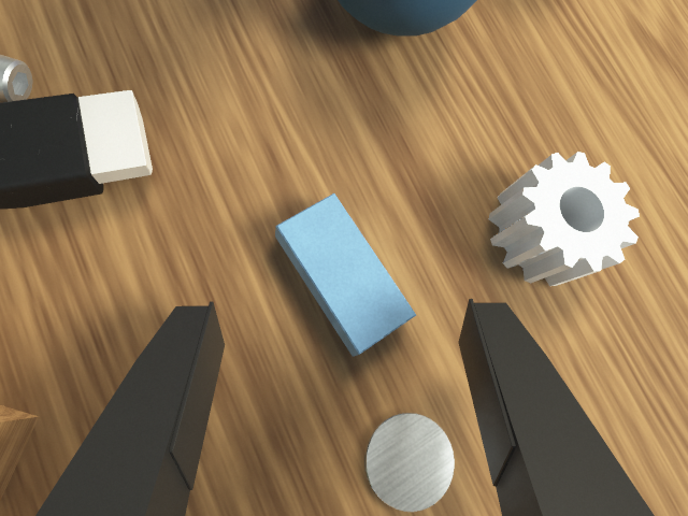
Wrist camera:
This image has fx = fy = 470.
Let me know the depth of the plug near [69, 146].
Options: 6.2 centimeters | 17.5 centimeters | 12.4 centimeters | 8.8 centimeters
12.4 centimeters
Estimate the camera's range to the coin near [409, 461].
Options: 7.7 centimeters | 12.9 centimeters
12.9 centimeters
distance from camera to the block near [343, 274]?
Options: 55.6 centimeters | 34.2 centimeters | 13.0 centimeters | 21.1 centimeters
13.0 centimeters
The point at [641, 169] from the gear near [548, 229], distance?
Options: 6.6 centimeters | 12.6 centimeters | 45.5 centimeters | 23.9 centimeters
6.6 centimeters
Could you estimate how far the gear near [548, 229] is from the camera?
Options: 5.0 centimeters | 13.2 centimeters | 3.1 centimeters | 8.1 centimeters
13.2 centimeters
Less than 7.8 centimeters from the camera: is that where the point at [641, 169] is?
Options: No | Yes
No
